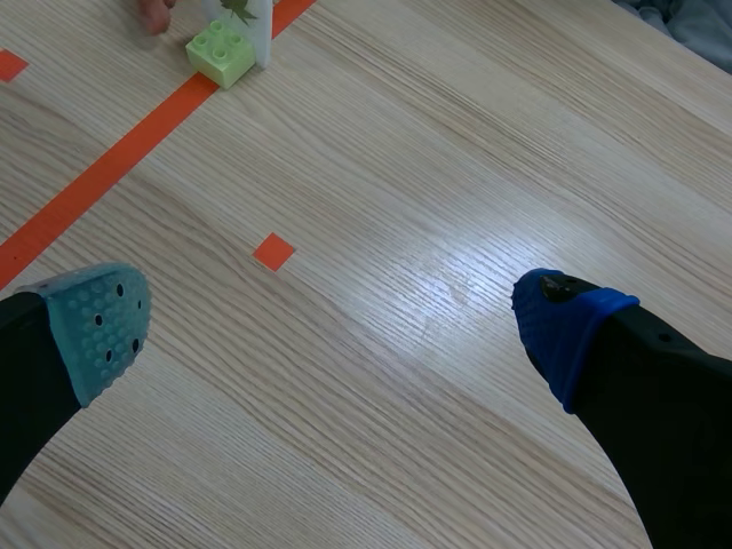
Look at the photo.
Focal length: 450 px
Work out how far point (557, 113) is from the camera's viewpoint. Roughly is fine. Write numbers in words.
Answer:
thirty-seven centimetres
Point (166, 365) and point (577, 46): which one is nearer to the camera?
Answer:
point (166, 365)
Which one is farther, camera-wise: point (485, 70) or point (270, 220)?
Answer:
point (485, 70)
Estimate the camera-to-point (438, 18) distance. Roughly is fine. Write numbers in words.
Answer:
thirty-eight centimetres
